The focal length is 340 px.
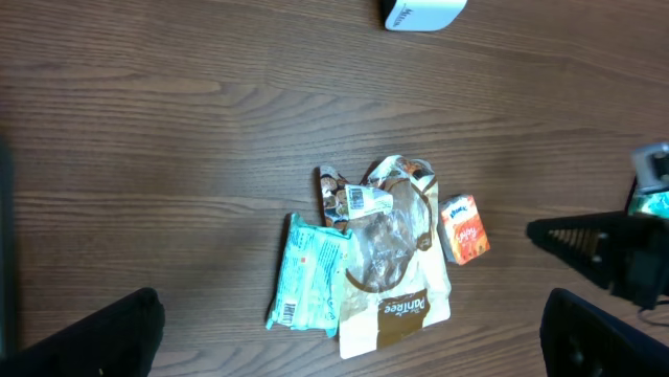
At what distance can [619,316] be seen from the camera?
520mm

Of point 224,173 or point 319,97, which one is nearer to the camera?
point 224,173

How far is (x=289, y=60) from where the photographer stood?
15.08 inches

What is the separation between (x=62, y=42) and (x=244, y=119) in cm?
18.2

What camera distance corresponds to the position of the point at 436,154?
43.3 cm

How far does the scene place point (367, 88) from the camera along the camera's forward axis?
1.340 ft

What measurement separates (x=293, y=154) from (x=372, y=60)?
15.2cm

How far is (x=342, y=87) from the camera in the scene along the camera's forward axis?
0.400m

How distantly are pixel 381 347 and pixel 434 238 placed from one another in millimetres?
143

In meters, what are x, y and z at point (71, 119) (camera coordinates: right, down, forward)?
(-0.255, -0.067, 0.324)

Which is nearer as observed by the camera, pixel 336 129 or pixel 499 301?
pixel 336 129

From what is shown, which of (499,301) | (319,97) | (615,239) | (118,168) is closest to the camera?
(615,239)

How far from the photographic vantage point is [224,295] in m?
0.362

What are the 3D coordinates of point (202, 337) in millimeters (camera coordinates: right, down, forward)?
(-141, 156, 355)

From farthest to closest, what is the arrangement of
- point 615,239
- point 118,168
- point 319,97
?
1. point 319,97
2. point 118,168
3. point 615,239

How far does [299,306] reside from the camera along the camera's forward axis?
1.185 ft

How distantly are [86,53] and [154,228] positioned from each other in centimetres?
18.3

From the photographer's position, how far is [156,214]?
34.4 cm

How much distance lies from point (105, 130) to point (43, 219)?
100mm

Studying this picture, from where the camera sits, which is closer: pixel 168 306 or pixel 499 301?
pixel 168 306

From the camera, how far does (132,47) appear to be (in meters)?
0.339

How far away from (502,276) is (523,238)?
6.3 cm

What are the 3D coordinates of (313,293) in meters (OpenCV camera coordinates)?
(-0.025, 0.111, 0.364)
